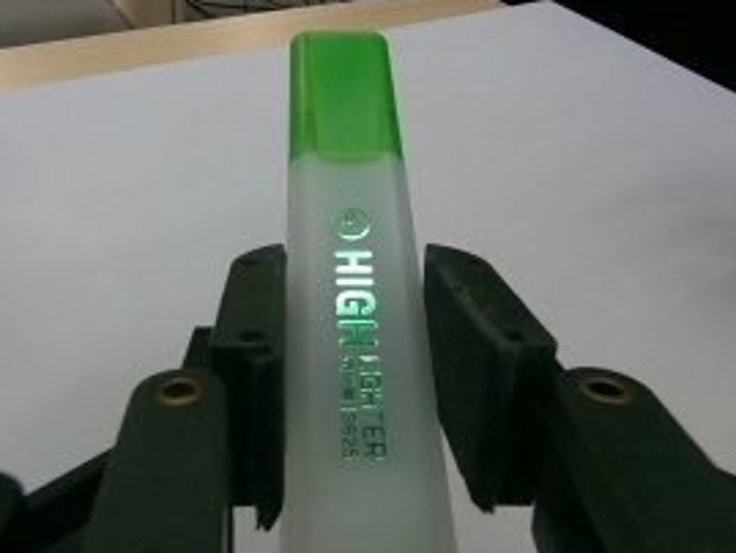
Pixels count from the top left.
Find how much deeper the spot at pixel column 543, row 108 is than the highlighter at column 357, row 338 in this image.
324 mm behind.
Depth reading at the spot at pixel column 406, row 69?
It's roughly 421 mm from the lens.
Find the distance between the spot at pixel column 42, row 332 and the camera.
About 209 mm from the camera.
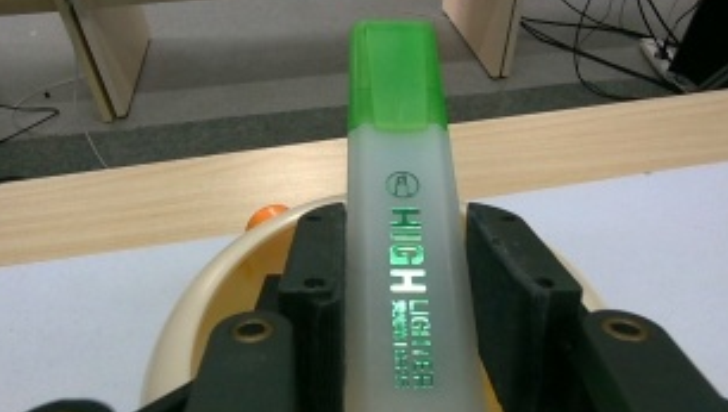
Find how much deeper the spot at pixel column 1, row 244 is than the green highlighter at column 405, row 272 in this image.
198 mm behind.
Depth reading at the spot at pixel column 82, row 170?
It's roughly 1383 mm from the lens.
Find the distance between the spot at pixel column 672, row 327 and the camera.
About 218 mm from the camera.
